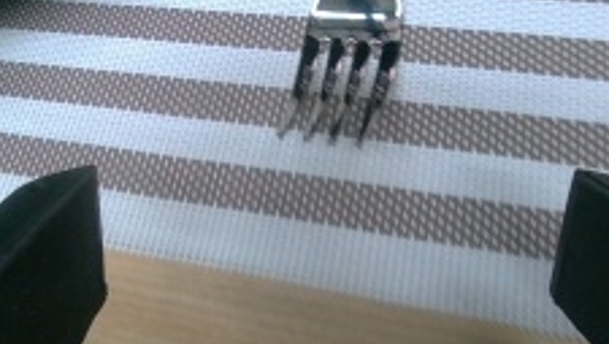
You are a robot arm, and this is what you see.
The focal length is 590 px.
Along the viewing direction, how far away is the fork at 350,55? I need it in centimetres. -> ~14.7 cm
quick check: the spot at 147,169 or the spot at 599,339 closer to cam? -> The spot at 599,339
Estimate depth: the spot at 23,85. I need it in centimetres. -> ~16.2 cm
Pick the nearer of the spot at 152,96 and the spot at 485,312. -> The spot at 485,312
Let me check the distance from the spot at 147,169 to the fork at 350,55. I need it in centimetres. -> ~5.8 cm
